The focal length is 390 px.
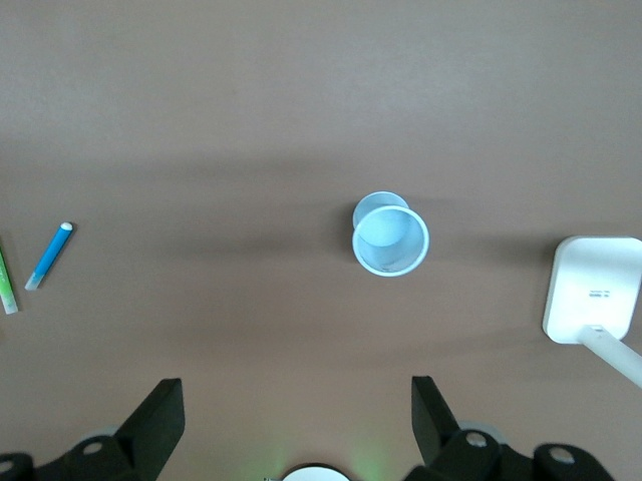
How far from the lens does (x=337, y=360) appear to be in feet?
2.051

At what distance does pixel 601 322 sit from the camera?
56.1 centimetres

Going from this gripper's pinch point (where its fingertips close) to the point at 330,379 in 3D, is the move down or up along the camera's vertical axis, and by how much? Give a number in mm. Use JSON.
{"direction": "down", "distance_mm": 166}

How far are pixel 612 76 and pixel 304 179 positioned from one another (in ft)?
1.353

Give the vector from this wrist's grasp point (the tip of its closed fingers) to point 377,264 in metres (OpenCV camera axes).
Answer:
(0.081, -0.031, 0.337)

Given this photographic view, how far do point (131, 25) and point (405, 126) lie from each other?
376 millimetres

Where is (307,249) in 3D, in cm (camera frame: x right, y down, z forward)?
(-2.3, 1.0, 57.1)

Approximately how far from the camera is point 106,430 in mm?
683

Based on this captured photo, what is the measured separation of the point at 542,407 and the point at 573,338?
144 millimetres

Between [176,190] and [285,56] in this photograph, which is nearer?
[285,56]

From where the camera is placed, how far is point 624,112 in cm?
49.6

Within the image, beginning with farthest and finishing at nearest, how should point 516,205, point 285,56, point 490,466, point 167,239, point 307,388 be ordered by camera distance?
point 307,388 > point 167,239 > point 516,205 > point 285,56 > point 490,466

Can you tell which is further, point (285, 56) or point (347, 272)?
point (347, 272)

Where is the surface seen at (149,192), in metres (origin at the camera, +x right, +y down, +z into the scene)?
(-0.250, -0.071, 0.557)

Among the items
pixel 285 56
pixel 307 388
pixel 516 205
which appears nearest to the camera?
pixel 285 56

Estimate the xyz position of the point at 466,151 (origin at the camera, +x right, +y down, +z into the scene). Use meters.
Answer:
(0.193, -0.121, 0.520)

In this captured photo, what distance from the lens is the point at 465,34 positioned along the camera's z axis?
47.7cm

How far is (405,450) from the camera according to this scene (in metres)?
0.673

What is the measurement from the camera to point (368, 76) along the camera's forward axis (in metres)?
0.497

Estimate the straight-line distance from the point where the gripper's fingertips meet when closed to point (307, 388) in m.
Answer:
0.514

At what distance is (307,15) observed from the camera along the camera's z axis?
0.479m

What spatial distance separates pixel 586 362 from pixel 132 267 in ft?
2.374

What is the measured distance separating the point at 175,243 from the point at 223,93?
227 mm

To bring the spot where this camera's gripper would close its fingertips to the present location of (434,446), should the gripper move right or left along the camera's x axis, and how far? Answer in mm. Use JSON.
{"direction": "right", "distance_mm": 45}

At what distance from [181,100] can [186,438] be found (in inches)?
22.44

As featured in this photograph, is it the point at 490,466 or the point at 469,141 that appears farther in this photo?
the point at 469,141

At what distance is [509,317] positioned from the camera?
58.9cm
